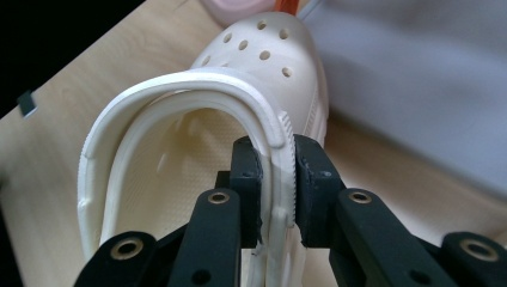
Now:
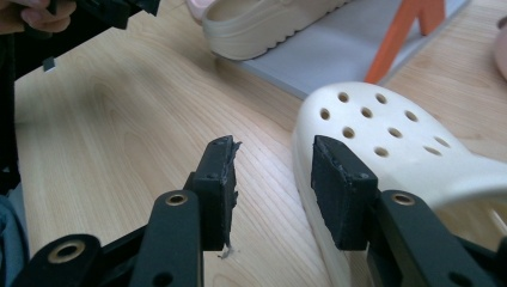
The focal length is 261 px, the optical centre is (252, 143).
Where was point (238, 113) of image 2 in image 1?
hidden
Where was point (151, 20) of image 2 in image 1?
[154, 27]
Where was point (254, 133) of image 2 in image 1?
hidden
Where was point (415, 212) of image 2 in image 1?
on the gripper
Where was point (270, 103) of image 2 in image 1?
[392, 178]
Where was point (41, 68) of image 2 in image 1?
[17, 111]
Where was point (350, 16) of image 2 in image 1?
[473, 12]
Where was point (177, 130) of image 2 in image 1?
hidden
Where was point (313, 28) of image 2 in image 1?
[417, 36]
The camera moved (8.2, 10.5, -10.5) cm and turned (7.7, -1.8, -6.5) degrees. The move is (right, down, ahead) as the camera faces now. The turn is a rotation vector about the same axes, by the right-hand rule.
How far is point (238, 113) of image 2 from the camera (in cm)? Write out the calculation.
In image 1: hidden, so can't triangulate
Depth by eye ~ 28.6 cm
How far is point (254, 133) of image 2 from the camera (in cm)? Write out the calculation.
In image 1: hidden, so can't triangulate
Depth by eye ~ 26.3 cm
